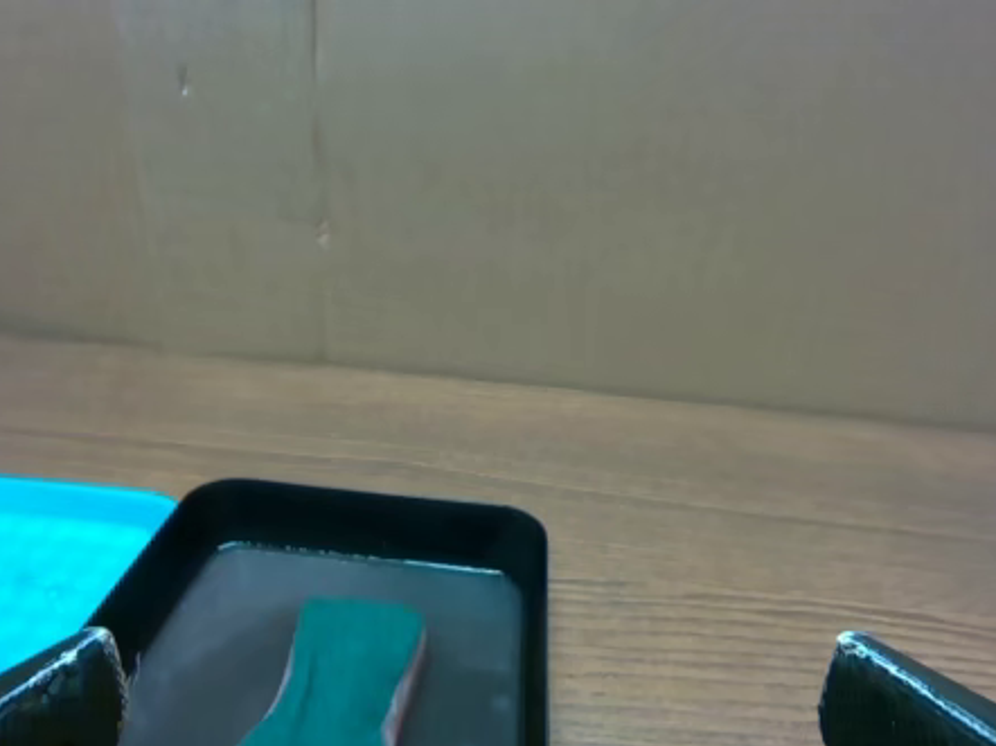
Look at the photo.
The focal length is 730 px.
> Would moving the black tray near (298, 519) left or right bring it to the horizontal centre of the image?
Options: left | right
right
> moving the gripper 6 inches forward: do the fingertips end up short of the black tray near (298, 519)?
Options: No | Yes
Yes
